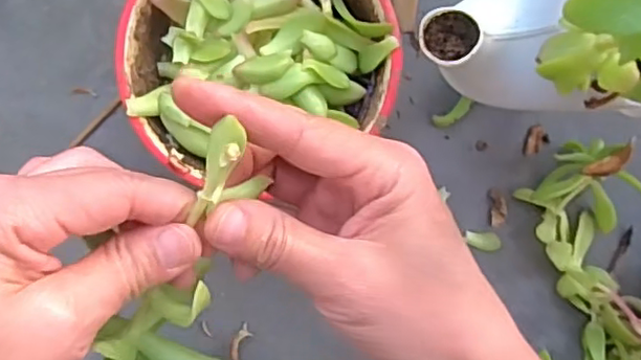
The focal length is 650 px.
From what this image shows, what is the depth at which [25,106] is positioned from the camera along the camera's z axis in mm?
390

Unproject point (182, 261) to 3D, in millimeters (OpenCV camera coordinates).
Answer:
(-47, 27, 223)

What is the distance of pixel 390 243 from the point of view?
226mm

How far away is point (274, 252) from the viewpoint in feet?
0.74

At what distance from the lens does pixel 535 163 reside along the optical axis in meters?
0.41

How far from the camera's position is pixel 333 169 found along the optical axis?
0.22 meters

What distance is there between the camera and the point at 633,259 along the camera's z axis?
432 mm

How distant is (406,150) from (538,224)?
0.21 metres

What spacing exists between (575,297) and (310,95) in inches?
8.34

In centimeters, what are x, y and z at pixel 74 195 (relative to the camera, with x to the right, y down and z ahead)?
(-7.7, 0.4, 20.0)

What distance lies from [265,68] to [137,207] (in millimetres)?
139

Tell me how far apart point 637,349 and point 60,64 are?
38.9 cm

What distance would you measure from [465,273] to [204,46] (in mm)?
190

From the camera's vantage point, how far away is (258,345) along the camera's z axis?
41.5 centimetres

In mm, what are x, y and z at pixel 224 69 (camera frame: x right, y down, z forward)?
(-50, -58, 334)

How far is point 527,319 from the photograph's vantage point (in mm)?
434

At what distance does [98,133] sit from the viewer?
395 millimetres
